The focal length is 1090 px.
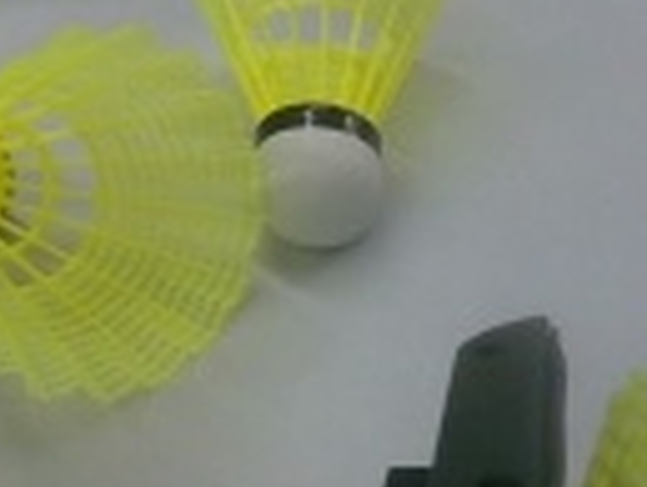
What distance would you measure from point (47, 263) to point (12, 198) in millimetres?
15

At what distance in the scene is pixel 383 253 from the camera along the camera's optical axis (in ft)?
0.768

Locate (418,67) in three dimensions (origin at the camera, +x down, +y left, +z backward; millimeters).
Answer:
(-45, -26, -285)

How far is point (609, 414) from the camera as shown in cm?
19.4

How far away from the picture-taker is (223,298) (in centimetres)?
22.2

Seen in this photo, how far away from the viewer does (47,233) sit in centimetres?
22.9

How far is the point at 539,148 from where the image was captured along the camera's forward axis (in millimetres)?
256

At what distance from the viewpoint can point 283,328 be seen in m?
0.220

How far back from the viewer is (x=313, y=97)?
0.232m

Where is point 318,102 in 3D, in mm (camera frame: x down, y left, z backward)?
(-28, 0, -228)

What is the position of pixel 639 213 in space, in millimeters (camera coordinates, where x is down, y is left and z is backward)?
(-7, -70, -235)

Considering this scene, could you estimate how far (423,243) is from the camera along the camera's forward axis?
23.5 centimetres

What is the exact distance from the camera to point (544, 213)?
0.238 m
